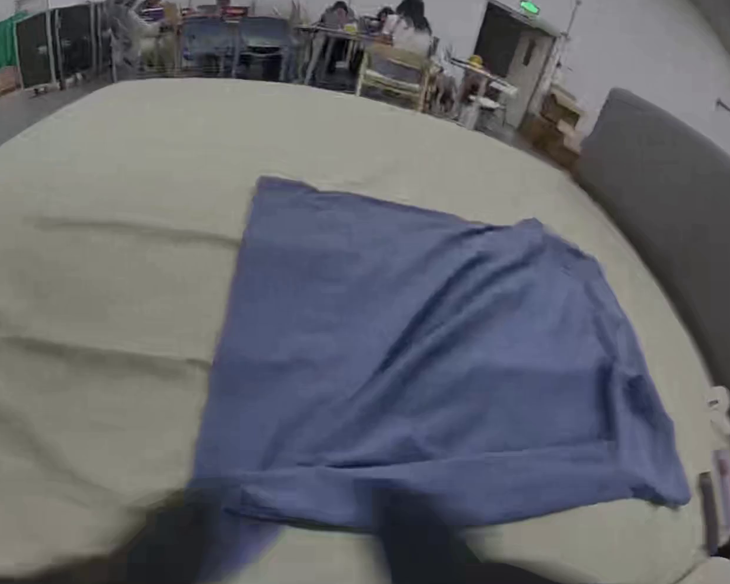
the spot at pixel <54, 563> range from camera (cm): 10.0
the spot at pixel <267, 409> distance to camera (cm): 23.5
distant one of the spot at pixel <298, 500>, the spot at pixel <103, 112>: spot at pixel <103, 112>
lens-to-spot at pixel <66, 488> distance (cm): 14.1
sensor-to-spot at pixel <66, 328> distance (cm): 22.7
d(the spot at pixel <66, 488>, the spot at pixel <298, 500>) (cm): 17.5
